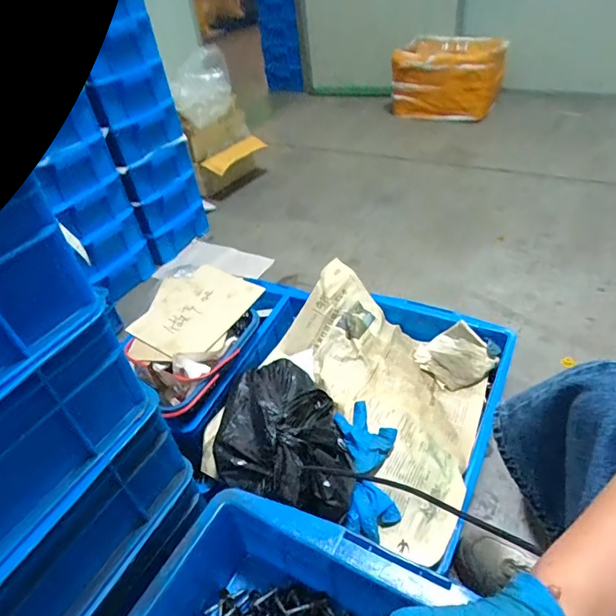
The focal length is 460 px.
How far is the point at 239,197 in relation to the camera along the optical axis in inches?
58.80

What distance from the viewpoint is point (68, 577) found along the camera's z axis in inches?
15.16

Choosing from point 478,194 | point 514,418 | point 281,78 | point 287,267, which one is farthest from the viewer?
point 281,78

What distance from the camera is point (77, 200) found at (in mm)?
1089

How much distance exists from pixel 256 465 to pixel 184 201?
3.261 feet

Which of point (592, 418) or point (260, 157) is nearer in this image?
point (592, 418)

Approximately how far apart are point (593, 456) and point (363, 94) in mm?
1998

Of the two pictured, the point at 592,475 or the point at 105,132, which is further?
the point at 105,132

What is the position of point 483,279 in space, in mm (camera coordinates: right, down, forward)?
(438, -70, 1142)

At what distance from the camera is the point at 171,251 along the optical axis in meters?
1.38

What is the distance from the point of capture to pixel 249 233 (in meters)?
1.44

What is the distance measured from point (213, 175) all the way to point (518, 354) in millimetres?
1127

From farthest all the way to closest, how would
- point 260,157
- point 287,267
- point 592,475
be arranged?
point 260,157, point 287,267, point 592,475

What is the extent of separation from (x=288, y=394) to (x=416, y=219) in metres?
0.94

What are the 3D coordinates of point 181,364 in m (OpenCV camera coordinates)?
(-0.195, 0.087, 0.705)

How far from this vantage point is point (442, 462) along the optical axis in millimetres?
684

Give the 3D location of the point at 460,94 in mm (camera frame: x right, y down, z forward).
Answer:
(558, -782, 1681)

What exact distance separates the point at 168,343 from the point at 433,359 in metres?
0.50

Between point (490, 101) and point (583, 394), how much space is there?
5.798 ft

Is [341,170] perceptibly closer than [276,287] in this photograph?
No

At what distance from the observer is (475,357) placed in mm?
889

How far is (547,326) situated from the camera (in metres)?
1.03

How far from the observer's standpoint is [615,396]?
1.124ft
